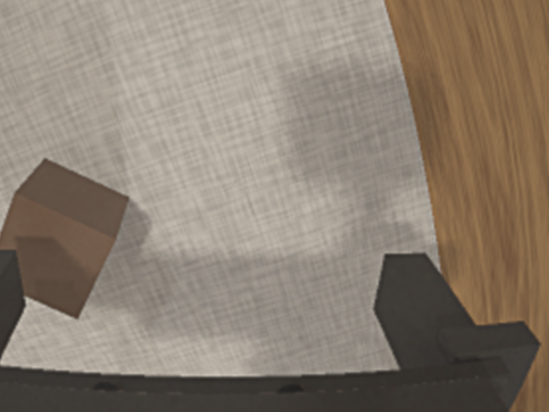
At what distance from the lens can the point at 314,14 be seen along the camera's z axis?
0.572 feet

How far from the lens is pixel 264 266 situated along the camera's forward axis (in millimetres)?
211

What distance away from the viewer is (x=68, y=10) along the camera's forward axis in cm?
16.1

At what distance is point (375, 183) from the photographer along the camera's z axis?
0.203 m

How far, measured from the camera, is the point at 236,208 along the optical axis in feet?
0.654

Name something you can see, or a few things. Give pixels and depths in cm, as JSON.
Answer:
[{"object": "block", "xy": [62, 234], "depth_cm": 15.5}]

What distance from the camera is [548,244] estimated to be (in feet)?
0.755

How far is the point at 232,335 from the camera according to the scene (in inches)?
8.78
